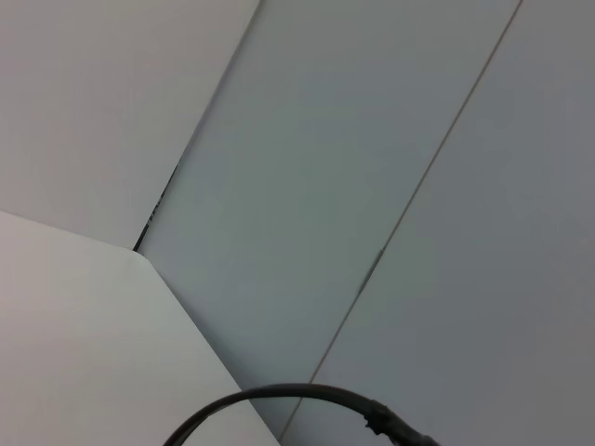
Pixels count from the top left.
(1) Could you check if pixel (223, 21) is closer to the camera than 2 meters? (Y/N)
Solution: Y
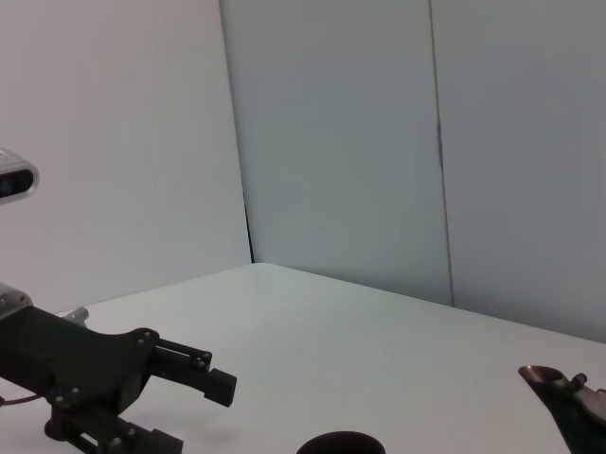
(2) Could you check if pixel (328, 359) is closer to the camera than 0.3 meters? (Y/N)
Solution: N
